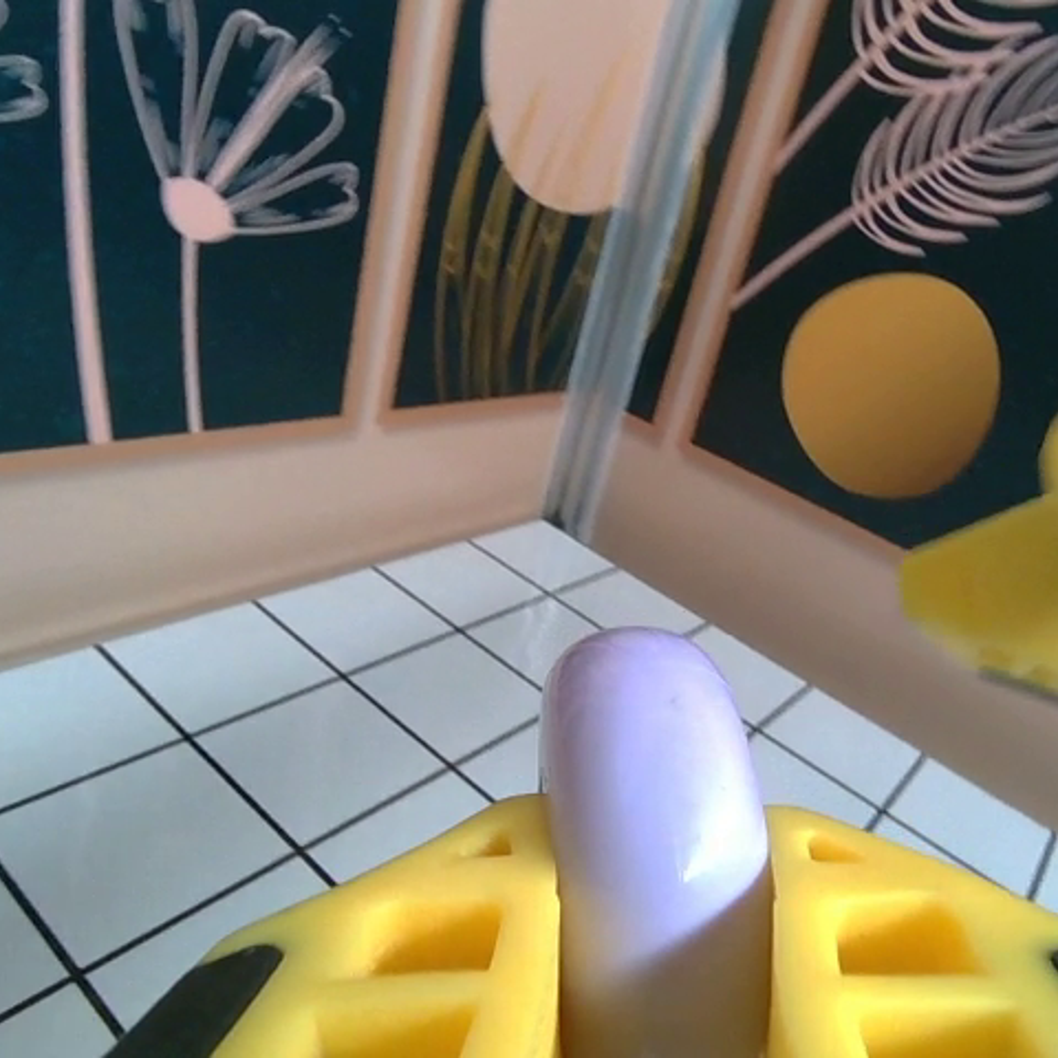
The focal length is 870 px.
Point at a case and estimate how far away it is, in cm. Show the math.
Position in the image: (649, 816)
Endpoints: (556, 853), (767, 836)
Size in the image = sqrt((767 - 556)**2 + (853 - 836)**2) = 212 px
Physical size ~ 1.8 cm
Distance = focal length * physical size / size in the image = 870 * 1.8 / 212 = 7.4 cm
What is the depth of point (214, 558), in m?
0.588
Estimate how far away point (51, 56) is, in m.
0.396
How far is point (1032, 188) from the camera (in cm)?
60.7
